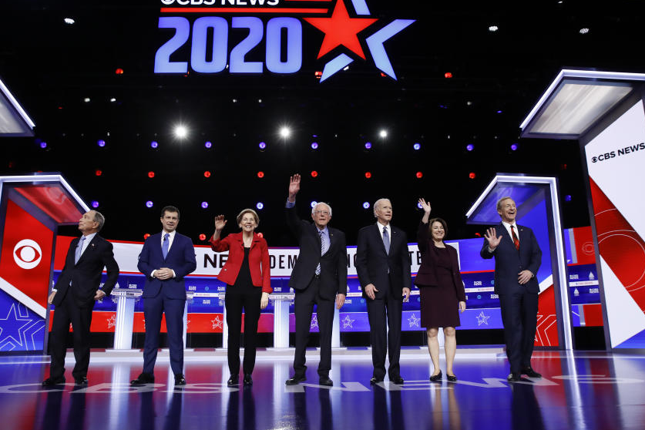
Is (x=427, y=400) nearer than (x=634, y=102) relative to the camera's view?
Yes

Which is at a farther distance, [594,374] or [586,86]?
[586,86]

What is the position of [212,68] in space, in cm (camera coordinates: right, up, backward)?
(-182, 241, -790)

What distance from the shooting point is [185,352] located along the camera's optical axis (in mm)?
7356

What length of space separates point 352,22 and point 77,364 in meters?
6.56

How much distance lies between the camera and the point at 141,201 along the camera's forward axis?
1237 centimetres

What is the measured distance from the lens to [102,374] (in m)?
4.60

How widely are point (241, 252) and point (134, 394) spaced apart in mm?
1298

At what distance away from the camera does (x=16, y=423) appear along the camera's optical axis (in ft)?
6.90

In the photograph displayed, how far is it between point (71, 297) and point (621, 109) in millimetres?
6931

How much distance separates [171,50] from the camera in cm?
805

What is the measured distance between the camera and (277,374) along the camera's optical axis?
4640mm

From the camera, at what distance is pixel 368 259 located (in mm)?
3988

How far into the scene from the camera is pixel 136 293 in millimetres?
7504

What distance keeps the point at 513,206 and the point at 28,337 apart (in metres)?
7.61

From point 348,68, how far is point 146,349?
20.7 ft

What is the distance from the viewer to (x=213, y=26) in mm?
8006

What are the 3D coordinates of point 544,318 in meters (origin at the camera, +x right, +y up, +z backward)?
(3.94, -1.84, -8.68)

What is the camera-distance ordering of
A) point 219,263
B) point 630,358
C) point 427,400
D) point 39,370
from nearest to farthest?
1. point 427,400
2. point 39,370
3. point 630,358
4. point 219,263

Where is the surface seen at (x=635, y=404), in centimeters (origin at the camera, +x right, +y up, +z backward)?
(157, -95, -247)

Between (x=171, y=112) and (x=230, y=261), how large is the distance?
7423mm

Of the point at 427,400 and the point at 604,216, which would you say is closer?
the point at 427,400

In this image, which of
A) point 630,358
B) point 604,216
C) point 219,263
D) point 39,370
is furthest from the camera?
point 219,263
